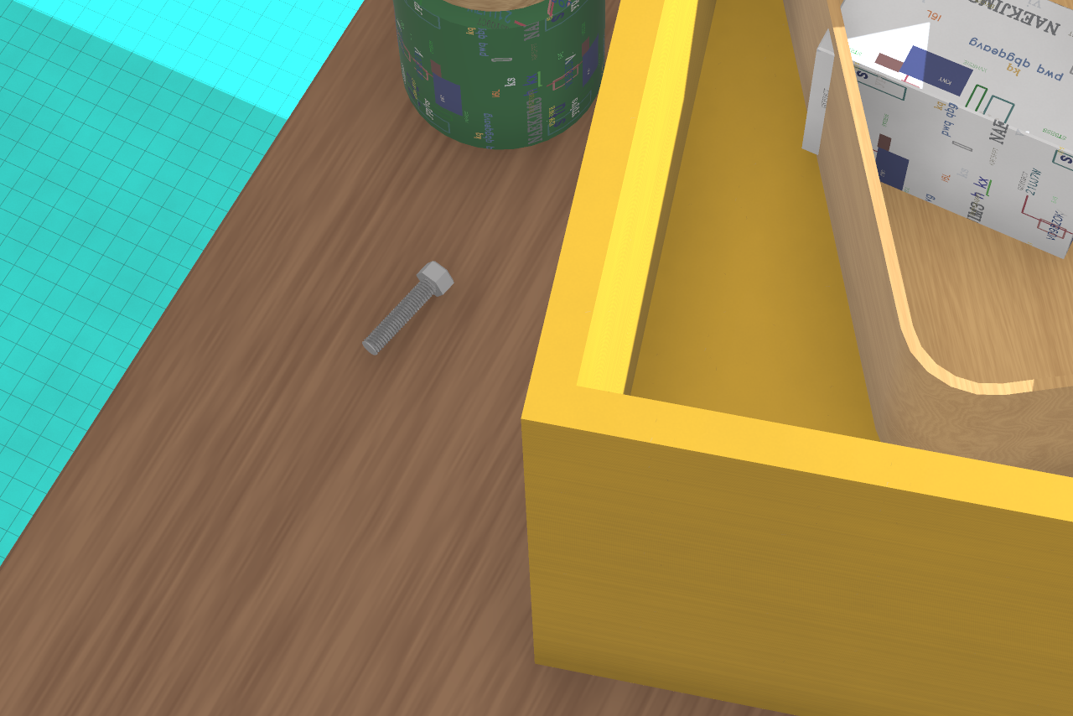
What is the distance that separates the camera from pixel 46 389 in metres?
1.731

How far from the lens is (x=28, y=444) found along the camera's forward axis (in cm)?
171.2

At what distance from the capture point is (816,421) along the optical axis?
96.9 centimetres

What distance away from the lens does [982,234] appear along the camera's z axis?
3.284ft

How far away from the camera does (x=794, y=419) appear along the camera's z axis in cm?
96.9

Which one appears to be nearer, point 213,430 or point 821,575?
point 821,575

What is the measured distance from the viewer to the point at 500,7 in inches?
36.86

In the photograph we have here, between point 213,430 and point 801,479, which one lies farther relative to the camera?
point 213,430

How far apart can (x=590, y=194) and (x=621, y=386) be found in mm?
166

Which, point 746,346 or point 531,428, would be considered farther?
point 746,346

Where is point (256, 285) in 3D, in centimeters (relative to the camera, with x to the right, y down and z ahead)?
(-11.4, -3.0, 100.3)

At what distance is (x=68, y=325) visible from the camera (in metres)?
1.753

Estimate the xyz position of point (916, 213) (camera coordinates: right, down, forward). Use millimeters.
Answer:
(155, -59, 1006)

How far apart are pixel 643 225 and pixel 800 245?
141 mm

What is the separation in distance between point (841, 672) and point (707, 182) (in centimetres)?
24.0

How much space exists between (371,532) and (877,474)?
0.286 metres

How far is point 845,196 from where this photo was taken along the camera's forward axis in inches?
38.07
